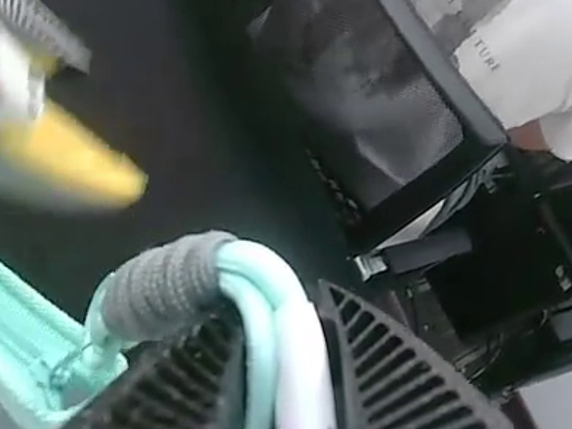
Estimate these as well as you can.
The distance from the camera to the spot at (29, 137) is 22 cm.
Of the two, the spot at (145, 70) and the spot at (253, 294), the one nearest the camera is the spot at (253, 294).
Seen from the camera, the spot at (24, 108) lies at a depth of 22 cm.
Of the pair the spot at (279, 187) and the spot at (83, 307), the one farther out is the spot at (279, 187).
